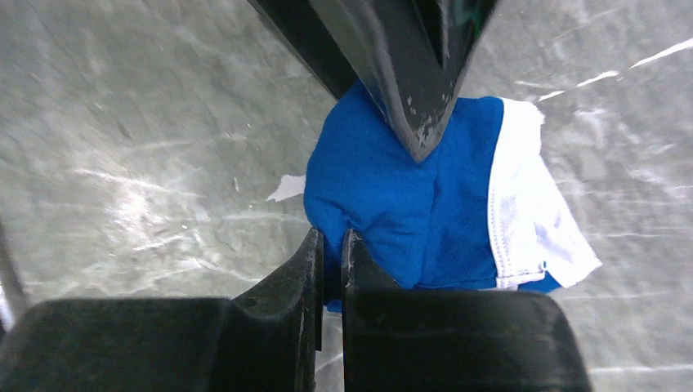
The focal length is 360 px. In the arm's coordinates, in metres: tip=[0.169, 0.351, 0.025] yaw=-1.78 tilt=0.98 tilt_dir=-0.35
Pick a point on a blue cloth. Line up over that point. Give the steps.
Blue cloth: at (412, 203)
Going straight down, the gripper lands at: (332, 237)
Gap right in the image: about 0.027 m
Gap up in the image: about 0.014 m
Image right, in the arm's axes = (cos(yaw), sin(yaw)) = (cos(-1.78), sin(-1.78)) = (-0.208, -0.978)
Image up, in the arm's axes = (-sin(yaw), cos(yaw)) = (0.978, -0.208)
Move = gap right * image right + gap up * image up = 0.027 * (-0.208, -0.978) + 0.014 * (0.978, -0.208) = (0.008, -0.029) m
New position = tip + move = (0.169, 0.351) + (0.008, -0.029) = (0.177, 0.322) m
Length of the move = sqrt(0.008^2 + (-0.029)^2) = 0.030 m
Lined up before the move (within 0.02 m)? 0.030 >= 0.02, so no
